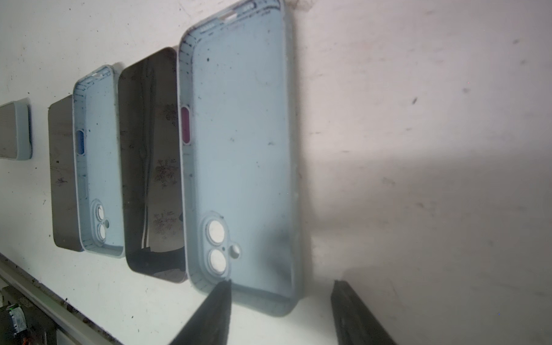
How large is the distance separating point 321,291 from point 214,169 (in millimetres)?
88

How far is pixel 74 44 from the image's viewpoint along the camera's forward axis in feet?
0.711

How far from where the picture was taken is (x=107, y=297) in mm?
203

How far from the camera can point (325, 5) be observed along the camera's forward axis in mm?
96

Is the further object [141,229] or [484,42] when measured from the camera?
[141,229]

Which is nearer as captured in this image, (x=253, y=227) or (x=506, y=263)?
(x=506, y=263)

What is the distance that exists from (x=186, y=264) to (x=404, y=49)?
16.0cm

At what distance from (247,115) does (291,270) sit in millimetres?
82

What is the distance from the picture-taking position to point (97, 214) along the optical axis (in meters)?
0.202

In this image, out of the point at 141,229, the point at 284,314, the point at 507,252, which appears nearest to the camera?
the point at 507,252

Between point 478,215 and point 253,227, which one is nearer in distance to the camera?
point 478,215

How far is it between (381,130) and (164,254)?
0.157 m

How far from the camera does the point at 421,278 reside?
0.081 meters

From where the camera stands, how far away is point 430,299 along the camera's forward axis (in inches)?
3.14

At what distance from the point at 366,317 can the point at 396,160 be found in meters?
0.056

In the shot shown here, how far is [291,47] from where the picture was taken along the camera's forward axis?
0.338 ft

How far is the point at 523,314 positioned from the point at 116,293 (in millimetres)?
273

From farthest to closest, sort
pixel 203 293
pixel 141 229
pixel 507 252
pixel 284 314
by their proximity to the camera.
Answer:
pixel 141 229
pixel 203 293
pixel 284 314
pixel 507 252

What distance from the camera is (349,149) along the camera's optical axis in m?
0.092

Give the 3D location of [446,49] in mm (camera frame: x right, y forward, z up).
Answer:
(63, 75, 43)

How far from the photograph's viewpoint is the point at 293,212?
10.5cm

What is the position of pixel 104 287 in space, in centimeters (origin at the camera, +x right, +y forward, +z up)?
(-16.8, 20.4, -10.6)

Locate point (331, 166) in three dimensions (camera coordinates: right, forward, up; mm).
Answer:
(26, 97, 3)
